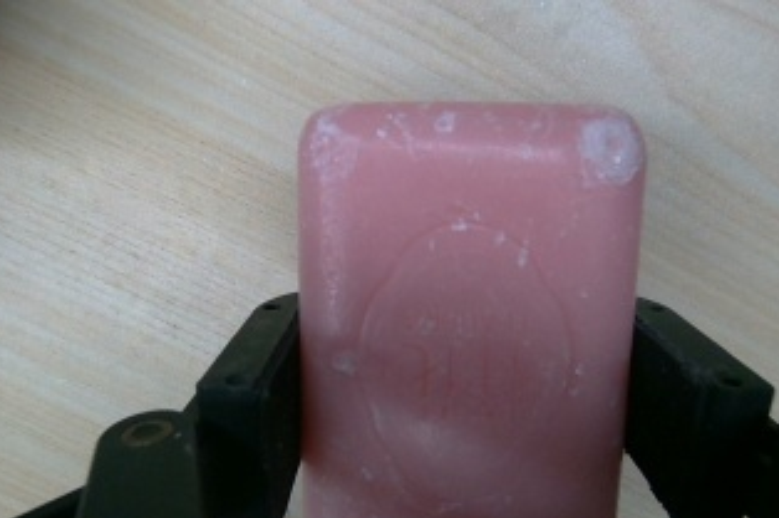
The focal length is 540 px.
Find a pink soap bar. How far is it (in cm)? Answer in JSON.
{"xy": [472, 199], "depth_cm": 7.5}
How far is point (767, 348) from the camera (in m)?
0.131
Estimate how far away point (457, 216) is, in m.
0.076
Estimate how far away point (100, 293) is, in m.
0.139
